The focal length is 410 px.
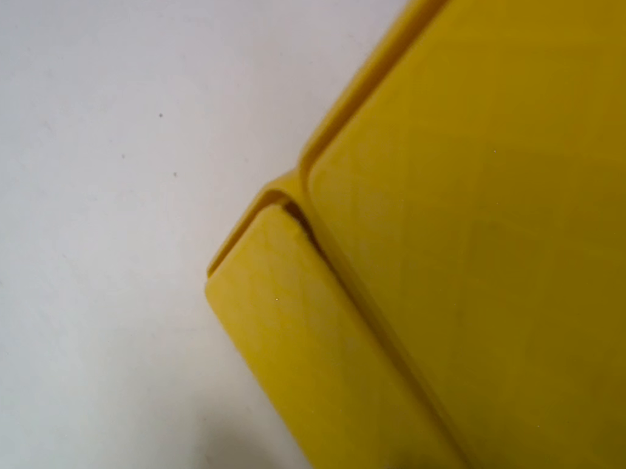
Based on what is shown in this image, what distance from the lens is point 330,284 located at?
8.6 centimetres

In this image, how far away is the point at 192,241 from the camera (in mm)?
146

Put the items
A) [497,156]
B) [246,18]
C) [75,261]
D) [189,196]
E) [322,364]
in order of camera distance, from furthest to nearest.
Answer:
[246,18], [189,196], [75,261], [322,364], [497,156]

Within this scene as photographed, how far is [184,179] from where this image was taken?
15.2 centimetres

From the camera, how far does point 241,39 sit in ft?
0.617

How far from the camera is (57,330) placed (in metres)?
0.115

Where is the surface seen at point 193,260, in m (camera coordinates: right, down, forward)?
(-0.043, 0.009, 0.143)

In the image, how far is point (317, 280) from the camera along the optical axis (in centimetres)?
8.8

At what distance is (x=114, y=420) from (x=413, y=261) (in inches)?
3.98

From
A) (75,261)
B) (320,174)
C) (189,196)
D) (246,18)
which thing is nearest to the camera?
(320,174)

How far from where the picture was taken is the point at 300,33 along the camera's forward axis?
0.680ft

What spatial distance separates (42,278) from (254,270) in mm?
70

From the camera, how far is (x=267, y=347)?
12.2cm

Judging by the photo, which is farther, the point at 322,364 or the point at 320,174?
the point at 322,364

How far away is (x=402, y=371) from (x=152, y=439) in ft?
0.274

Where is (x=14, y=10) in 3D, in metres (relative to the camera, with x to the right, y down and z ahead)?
(-0.110, -0.077, 0.142)

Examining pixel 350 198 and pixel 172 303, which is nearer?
pixel 350 198

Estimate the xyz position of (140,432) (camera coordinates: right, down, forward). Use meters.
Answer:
(-0.053, 0.057, 0.117)

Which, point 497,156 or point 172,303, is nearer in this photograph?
point 497,156

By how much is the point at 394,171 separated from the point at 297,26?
167mm

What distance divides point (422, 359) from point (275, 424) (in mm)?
80

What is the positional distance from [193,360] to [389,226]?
91 millimetres

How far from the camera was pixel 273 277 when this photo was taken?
0.103 metres
